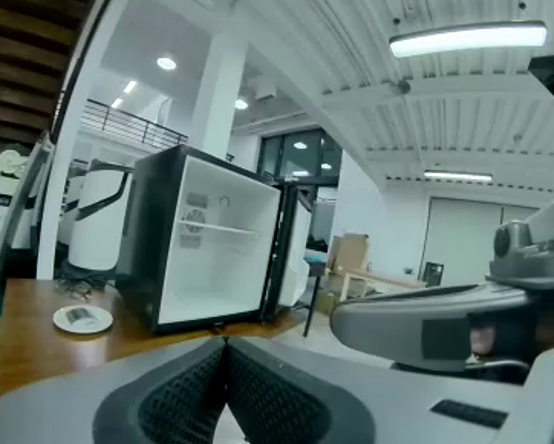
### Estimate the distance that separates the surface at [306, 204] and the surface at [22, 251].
2.34 m.

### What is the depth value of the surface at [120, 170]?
1.65 m.

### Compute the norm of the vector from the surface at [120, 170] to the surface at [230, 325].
1.66 m.

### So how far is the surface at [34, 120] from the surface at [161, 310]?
3.34 m.

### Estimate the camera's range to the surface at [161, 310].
0.58 m.

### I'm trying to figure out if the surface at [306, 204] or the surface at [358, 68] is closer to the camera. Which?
The surface at [306, 204].

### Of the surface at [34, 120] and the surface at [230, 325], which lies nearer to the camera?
The surface at [230, 325].

